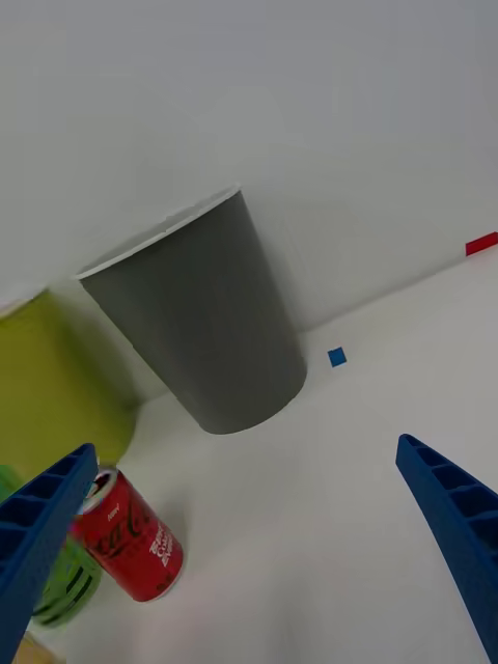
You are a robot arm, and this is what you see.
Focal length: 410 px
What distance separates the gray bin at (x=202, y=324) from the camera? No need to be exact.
Approximately 40 cm.
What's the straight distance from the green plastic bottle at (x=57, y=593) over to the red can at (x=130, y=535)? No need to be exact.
Approximately 11 cm.
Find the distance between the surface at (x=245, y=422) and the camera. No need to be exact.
Approximately 45 cm.
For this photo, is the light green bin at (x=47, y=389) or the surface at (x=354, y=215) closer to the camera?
The light green bin at (x=47, y=389).
